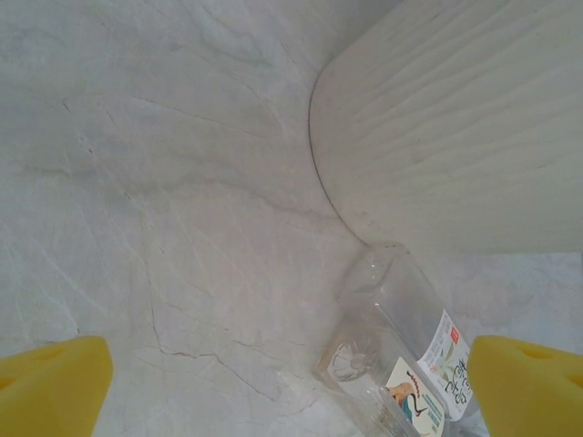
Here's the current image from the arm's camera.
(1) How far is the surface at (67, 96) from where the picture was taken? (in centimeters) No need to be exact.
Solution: About 20 centimeters
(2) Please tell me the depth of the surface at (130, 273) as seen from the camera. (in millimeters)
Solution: About 210 millimeters
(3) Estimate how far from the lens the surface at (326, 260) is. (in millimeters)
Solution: About 305 millimeters
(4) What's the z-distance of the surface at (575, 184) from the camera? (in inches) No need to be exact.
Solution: About 7 inches
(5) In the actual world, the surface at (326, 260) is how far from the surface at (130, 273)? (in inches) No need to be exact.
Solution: About 6 inches
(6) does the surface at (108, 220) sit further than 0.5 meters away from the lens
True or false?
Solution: False
